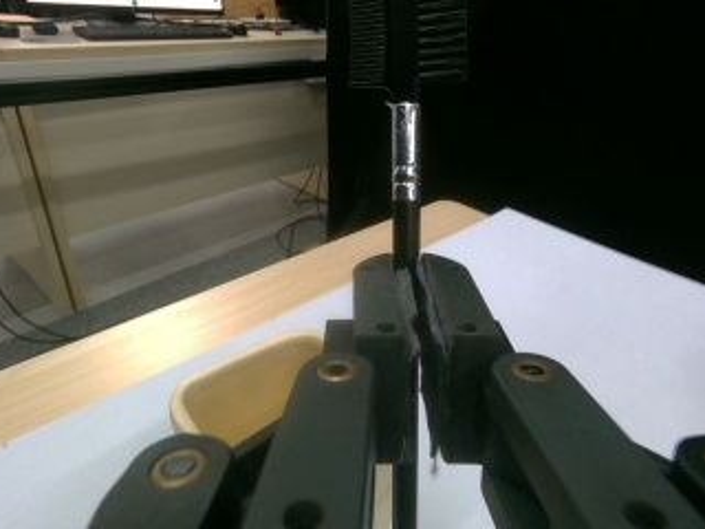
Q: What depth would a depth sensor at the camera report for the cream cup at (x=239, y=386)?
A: 0.226 m
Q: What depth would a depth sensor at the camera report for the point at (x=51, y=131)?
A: 1.203 m
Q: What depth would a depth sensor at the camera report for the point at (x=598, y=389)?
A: 0.373 m
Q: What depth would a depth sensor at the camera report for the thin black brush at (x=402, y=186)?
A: 0.106 m
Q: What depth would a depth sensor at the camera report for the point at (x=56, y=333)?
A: 1.395 m
